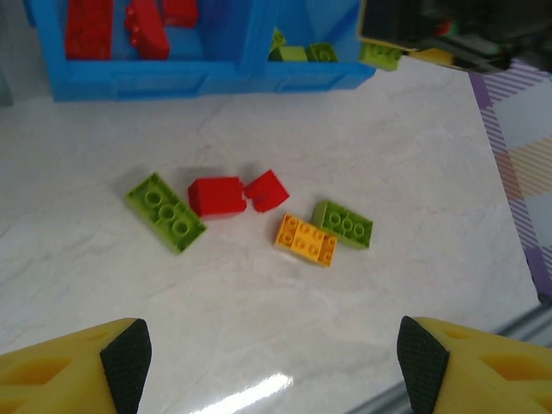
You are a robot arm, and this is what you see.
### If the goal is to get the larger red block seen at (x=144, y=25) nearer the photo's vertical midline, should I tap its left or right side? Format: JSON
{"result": "left"}

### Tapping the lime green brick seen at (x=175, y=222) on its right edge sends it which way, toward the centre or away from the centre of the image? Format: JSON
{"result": "away from the centre"}

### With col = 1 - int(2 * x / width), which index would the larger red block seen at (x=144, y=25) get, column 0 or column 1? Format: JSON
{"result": "column 1"}

